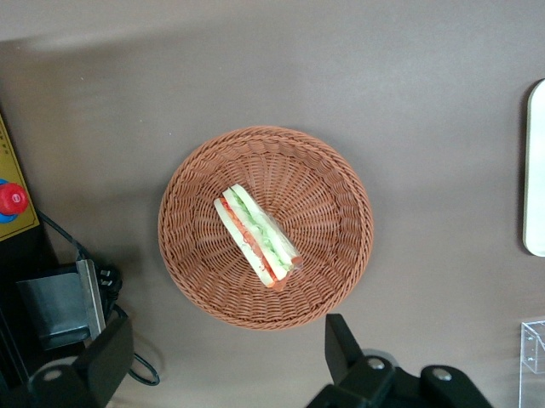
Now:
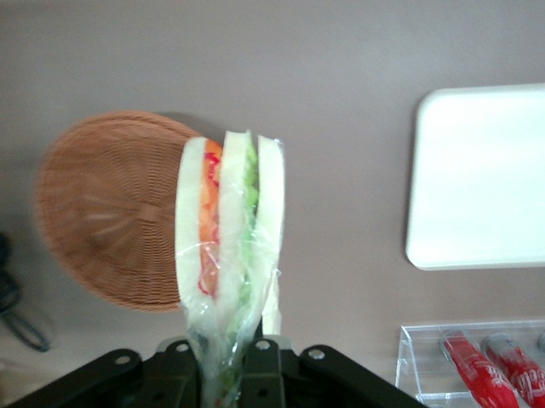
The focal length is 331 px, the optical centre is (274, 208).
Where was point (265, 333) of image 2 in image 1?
on the gripper
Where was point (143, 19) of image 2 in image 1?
[255, 41]
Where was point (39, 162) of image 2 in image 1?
[153, 190]
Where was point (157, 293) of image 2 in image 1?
[275, 310]
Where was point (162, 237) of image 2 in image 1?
hidden
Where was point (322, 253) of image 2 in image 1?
[436, 253]
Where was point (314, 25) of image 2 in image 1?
[420, 27]
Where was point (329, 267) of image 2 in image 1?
[443, 266]
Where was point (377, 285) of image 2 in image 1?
[494, 280]
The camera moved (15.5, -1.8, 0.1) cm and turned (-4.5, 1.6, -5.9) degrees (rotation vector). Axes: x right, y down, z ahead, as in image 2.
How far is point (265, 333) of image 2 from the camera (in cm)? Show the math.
Same point in image 1: it moves with the camera, so can't triangulate
Depth by eye ≈ 12.7 cm
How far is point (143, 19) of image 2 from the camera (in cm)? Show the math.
Same point in image 1: (255, 41)
Lens distortion: small
Corrected for the turn = (255, 41) rotated by (4.5, -1.6, 5.9) degrees = (264, 5)
Parallax in x = 264 - 143 = 121 px
Pixels from centre = 264 - 274 = -10 px
Depth = (focal length * move right - pixels from centre * move ahead) / parallax = (331 * 15.5 - (-10) * 0.1) / 121 = (5130.5 - (-1)) / 121 = 5131.5 / 121 = 42.4 cm
